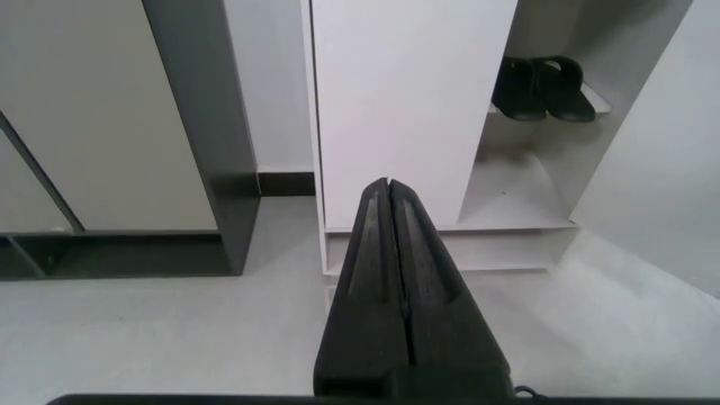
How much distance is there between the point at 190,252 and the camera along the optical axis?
72.1 centimetres

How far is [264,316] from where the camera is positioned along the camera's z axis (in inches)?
25.89

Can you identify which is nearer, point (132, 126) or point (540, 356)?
point (132, 126)

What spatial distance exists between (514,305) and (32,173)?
82.2 cm

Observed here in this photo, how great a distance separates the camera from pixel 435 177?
0.574 metres

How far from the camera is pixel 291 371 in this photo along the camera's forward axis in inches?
23.51

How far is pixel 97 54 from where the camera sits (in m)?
0.428

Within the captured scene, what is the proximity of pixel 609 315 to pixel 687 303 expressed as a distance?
0.156 meters

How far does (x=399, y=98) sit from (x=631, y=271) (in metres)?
0.618

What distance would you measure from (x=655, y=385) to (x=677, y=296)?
0.200m

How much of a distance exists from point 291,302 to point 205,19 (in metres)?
0.489

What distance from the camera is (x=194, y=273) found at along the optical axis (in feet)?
2.309

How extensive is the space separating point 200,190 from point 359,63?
12.34 inches

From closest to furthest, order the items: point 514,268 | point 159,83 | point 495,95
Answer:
point 159,83 < point 495,95 < point 514,268

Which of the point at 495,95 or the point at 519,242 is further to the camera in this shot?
the point at 519,242

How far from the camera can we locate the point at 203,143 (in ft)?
1.793

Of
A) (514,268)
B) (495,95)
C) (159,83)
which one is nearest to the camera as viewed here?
(159,83)

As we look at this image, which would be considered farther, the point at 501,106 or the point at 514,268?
the point at 514,268

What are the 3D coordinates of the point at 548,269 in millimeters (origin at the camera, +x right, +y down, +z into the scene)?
(379, 124, 735)

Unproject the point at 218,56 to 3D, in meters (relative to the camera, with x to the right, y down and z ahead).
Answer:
(-0.236, -0.253, 0.614)

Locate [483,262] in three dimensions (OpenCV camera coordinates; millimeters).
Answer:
(243, 108, 722)

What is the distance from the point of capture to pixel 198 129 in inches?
20.81

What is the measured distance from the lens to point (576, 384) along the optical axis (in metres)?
0.595
